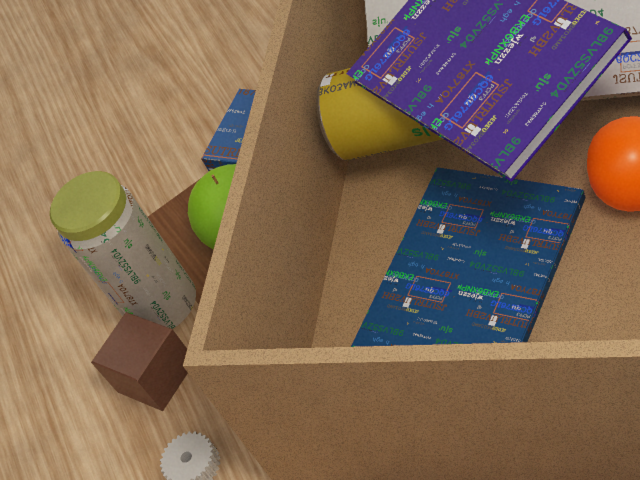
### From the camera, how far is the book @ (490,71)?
901 mm

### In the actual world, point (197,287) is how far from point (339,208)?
141 mm

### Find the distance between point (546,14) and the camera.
898 mm

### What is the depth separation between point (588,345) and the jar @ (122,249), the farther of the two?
247 mm

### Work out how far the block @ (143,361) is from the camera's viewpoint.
979 mm

